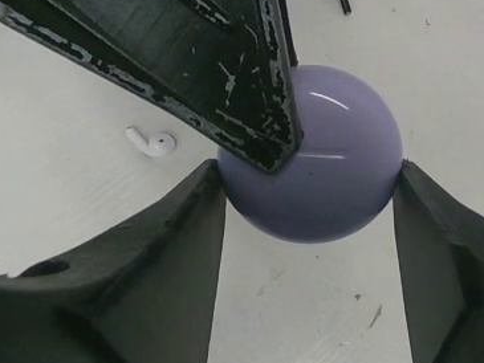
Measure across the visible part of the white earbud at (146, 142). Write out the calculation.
True size: about 3.0 cm
Endpoints: (128, 139), (176, 147)
Size in pixels = sqrt((176 - 128)^2 + (147 - 139)^2) = 49 px
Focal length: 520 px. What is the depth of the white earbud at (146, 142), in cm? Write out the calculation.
Distance from the camera = focal length * true size / size in pixels = 520 * 3.0 / 49 = 31.8 cm
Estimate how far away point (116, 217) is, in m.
0.318
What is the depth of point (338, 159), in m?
0.130
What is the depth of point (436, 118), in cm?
37.3
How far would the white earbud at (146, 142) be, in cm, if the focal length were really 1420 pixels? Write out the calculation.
Distance from the camera = focal length * true size / size in pixels = 1420 * 3.0 / 49 = 86.9 cm
